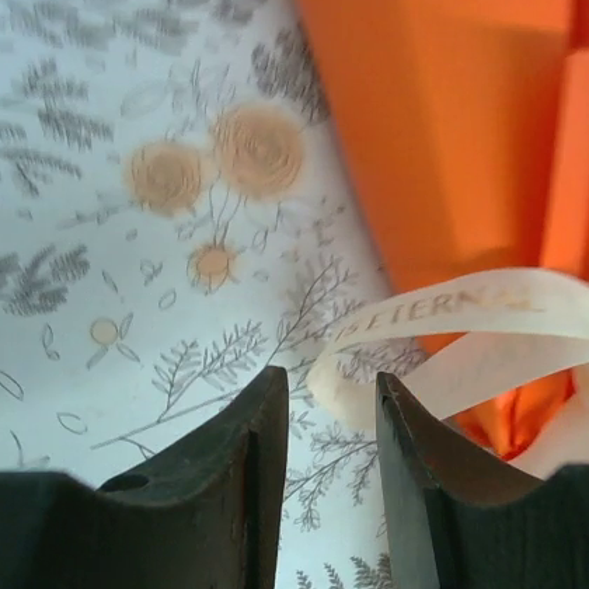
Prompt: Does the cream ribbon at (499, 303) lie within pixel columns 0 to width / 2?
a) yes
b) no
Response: b

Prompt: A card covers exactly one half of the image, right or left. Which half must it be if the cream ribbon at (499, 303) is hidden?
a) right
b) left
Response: a

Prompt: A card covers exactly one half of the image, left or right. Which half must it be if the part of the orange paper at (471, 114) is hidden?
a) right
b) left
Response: a

